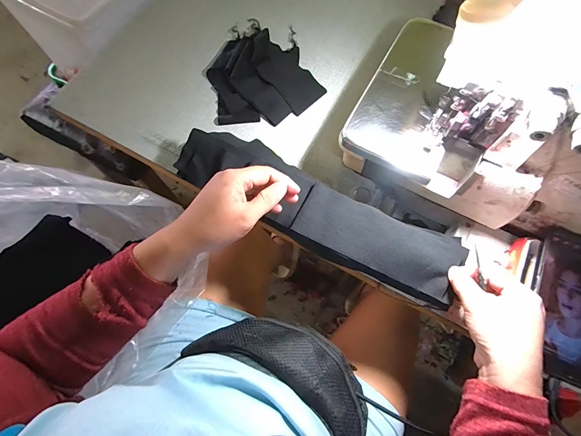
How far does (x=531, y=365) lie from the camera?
24.7 cm

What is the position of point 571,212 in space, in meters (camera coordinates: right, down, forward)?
(0.313, -0.006, 0.333)

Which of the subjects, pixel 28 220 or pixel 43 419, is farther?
pixel 28 220

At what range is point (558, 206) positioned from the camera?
33.9 cm

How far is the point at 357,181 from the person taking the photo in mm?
448

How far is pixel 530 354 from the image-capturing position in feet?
0.824

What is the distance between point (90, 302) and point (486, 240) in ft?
1.531

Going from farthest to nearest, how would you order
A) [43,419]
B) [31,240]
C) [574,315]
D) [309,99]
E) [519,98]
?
[31,240] > [309,99] > [574,315] > [519,98] > [43,419]

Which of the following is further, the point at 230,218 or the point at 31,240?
the point at 31,240

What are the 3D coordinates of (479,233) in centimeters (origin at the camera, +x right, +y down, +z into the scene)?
(25.7, 2.1, 41.2)

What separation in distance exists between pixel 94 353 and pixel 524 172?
1.533 feet

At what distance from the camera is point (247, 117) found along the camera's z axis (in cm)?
48.6

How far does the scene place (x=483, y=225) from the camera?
15.60 inches

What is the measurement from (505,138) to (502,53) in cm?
8.3

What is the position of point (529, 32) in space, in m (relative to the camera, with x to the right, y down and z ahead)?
(0.185, -0.144, 0.230)

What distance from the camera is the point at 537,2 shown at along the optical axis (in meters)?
0.218

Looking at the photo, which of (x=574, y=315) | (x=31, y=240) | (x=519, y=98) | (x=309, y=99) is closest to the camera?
(x=519, y=98)

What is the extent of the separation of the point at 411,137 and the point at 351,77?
0.723ft

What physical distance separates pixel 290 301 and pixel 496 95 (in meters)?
0.976

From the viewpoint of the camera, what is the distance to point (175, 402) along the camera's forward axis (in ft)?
0.803

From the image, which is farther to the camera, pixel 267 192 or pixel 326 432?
pixel 326 432

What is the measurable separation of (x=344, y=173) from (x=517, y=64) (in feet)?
0.793

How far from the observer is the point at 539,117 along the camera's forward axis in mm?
263
